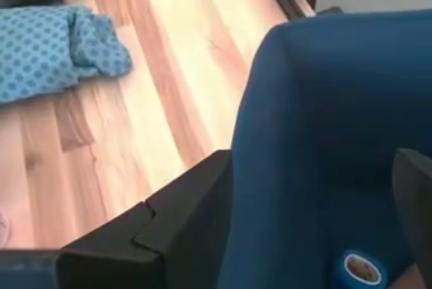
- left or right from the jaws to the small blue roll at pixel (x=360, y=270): right
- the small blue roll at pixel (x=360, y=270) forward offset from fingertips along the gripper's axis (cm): 20.9
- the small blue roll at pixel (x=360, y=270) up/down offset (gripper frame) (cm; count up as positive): -23.5
